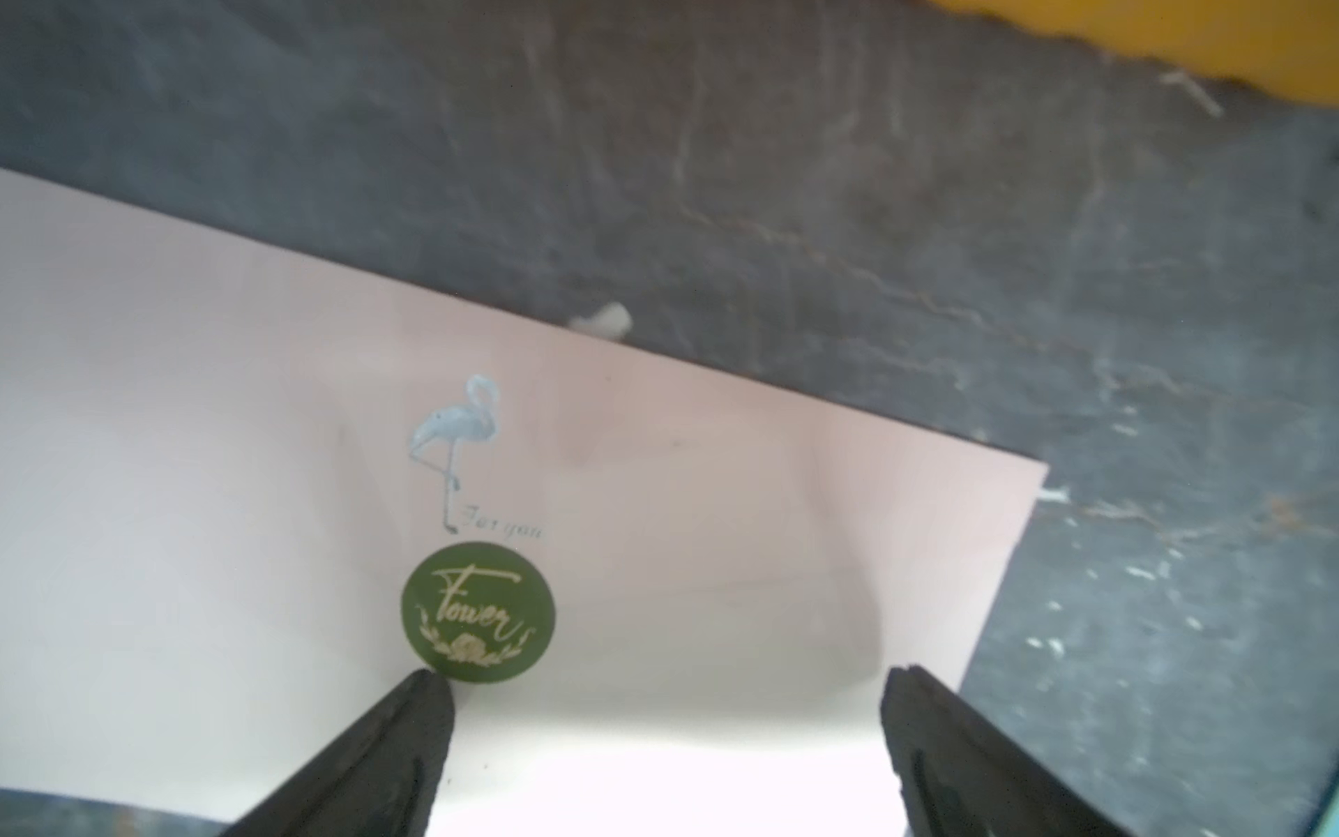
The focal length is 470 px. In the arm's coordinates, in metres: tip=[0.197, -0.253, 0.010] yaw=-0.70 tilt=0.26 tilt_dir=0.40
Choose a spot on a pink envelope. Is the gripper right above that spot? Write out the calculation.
Pink envelope: pixel (653, 507)
Where the gripper would land: (661, 664)
Error right in the image ≈ -0.001 m
Error up in the image ≈ 0.033 m
Image right, in the arm's axes = (cos(yaw), sin(yaw)) = (cos(-0.70), sin(-0.70)) = (0.765, -0.644)
Image up, in the arm's axes = (-sin(yaw), cos(yaw)) = (0.644, 0.765)
Move = error right × image right + error up × image up = -0.001 × (0.765, -0.644) + 0.033 × (0.644, 0.765) = (0.020, 0.026) m
New position = tip + move = (0.197, -0.253) + (0.020, 0.026) = (0.217, -0.227) m
Length of the move = √(0.020² + 0.026²) = 0.033 m
Lined up (within 0.02 m)? 0.033 ≥ 0.02, so no
